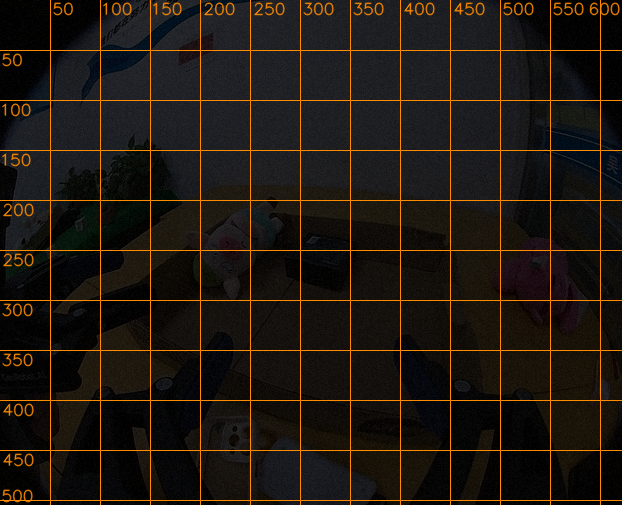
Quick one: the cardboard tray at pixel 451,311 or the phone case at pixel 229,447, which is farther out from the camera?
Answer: the cardboard tray
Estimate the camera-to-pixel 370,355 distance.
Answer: ~28.3 cm
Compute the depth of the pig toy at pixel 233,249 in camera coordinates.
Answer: ~35.2 cm
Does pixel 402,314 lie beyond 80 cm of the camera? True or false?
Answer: false
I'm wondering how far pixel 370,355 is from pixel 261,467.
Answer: ~18.8 cm
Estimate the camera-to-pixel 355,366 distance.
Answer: ~27.1 cm
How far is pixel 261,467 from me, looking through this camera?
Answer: ~15.7 cm
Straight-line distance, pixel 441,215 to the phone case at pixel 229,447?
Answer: ~81.2 cm
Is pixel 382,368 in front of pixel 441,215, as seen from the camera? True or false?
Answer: true
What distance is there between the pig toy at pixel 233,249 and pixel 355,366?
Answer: ~24.2 cm
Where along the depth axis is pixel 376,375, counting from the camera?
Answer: ~25.8 cm
